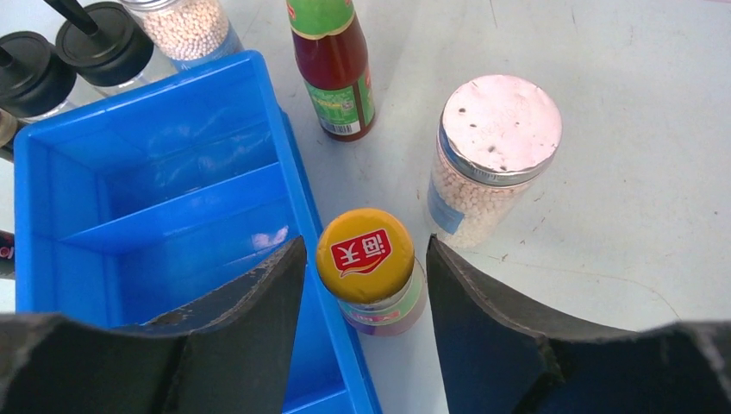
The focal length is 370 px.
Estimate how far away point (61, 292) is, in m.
0.26
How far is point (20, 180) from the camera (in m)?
0.27
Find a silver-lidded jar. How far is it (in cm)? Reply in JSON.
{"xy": [186, 25], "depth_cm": 26.1}
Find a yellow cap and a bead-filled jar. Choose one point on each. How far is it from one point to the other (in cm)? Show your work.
Yellow cap: pixel (364, 258), depth: about 12.1 cm
Bead-filled jar: pixel (498, 134), depth: about 17.7 cm
Offset across the image: about 8.1 cm
Depth offset = 17.7 - 12.1 = 5.6 cm
Straight-line distance = sqrt(offset across the image^2 + depth offset^2) = sqrt(8.1^2 + 5.6^2) = 9.8 cm
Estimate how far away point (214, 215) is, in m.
0.32
